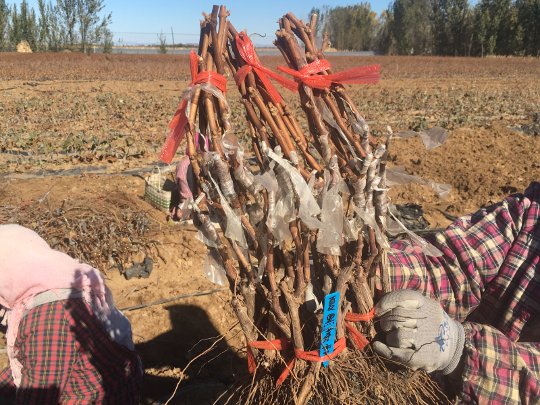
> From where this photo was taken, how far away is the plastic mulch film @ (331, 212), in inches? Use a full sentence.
In camera coordinates, the plastic mulch film @ (331, 212) has a depth of 23.2 in.
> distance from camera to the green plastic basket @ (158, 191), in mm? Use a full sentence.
In this image, the depth of the green plastic basket @ (158, 191) is roughly 2127 mm.
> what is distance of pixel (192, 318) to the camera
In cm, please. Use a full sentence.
Looking through the camera, pixel (192, 318) is about 150.9 cm away.
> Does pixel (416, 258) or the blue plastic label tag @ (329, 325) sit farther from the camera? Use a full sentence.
Between pixel (416, 258) and the blue plastic label tag @ (329, 325), the greater distance from the camera belongs to pixel (416, 258).
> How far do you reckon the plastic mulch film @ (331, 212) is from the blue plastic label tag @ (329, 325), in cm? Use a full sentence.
A string stretched from the plastic mulch film @ (331, 212) to the blue plastic label tag @ (329, 325) would measure 17.4 cm.
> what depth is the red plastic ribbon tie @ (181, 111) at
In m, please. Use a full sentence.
From where the picture was taken, the red plastic ribbon tie @ (181, 111) is about 0.644 m away.
